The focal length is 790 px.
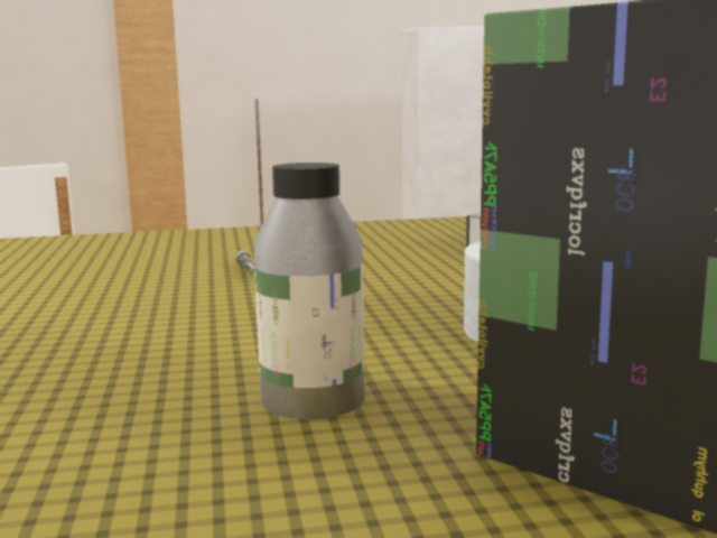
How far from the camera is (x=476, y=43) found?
1.956m

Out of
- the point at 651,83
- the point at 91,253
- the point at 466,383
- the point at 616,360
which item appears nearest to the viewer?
the point at 651,83

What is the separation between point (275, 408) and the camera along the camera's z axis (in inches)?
14.10

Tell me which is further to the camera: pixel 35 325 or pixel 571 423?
pixel 35 325

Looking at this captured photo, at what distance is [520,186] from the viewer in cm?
28.1

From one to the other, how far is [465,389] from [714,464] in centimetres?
14.5

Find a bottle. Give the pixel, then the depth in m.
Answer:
[309,297], 0.340 m

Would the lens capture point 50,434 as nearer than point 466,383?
Yes

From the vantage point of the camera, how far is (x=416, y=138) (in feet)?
6.560

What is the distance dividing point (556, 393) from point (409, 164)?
5.983 feet

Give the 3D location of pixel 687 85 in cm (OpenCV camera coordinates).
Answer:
(9.9, -5.5, 23.9)

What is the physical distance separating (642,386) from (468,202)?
70.85 inches

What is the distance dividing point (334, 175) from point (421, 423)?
0.115 metres

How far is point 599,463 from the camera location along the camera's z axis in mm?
281

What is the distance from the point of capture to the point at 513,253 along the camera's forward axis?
288 mm

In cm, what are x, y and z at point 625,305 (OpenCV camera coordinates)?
(8.9, 1.2, 26.4)

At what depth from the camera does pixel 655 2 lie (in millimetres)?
240

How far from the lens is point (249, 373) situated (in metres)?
0.411
